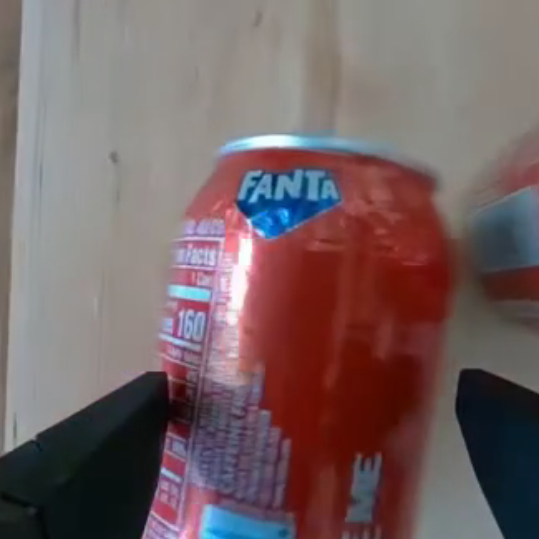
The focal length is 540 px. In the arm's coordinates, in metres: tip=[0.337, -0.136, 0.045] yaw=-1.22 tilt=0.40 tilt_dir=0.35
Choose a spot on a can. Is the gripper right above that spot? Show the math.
Can: pixel (307, 291)
Going straight down, the gripper lands at: (318, 397)
Error right in the image ≈ -0.003 m
Error up in the image ≈ 0.021 m
Image right, in the arm's axes = (cos(yaw), sin(yaw)) = (cos(-1.22), sin(-1.22)) = (0.344, -0.939)
Image up, in the arm's axes = (-sin(yaw), cos(yaw)) = (0.939, 0.344)
Move = error right × image right + error up × image up = -0.003 × (0.344, -0.939) + 0.021 × (0.939, 0.344) = (0.019, 0.010) m
New position = tip + move = (0.337, -0.136) + (0.019, 0.010) = (0.356, -0.126) m
Length of the move = √(0.019² + 0.010²) = 0.021 m
Lined up (within 0.02 m)? 0.021 ≥ 0.02, so no
